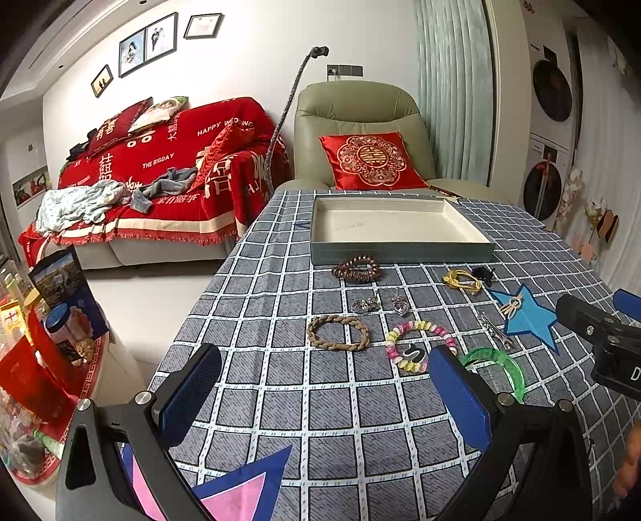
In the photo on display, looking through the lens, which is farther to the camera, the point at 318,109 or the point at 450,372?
the point at 318,109

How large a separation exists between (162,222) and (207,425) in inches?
44.42

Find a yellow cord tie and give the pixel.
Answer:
(460, 280)

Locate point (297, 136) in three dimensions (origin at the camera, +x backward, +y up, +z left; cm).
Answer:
(-116.9, 73.7, 14.1)

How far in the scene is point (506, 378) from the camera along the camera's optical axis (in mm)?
174

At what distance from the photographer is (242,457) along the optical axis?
0.456ft

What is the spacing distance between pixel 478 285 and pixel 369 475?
10.34 inches

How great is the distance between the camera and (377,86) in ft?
3.57

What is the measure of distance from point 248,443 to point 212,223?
95.5cm

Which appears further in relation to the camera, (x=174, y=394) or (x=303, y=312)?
(x=303, y=312)

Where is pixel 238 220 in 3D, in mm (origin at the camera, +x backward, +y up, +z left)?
(-955, 221, 345)

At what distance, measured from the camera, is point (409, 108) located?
113.4 centimetres

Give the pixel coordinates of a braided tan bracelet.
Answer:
(338,332)

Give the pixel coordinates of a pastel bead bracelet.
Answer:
(418, 344)

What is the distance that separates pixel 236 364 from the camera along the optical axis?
0.21 metres

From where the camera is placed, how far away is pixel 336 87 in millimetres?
1072

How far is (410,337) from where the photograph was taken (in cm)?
23.1

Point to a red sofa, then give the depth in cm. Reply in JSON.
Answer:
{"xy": [160, 147], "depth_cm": 130.8}

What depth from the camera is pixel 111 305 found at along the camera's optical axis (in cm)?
106.5

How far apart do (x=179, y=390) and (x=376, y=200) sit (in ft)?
1.62

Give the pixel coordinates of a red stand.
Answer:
[48,360]

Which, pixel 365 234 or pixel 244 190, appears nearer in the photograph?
pixel 365 234

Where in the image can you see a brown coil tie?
(356, 269)
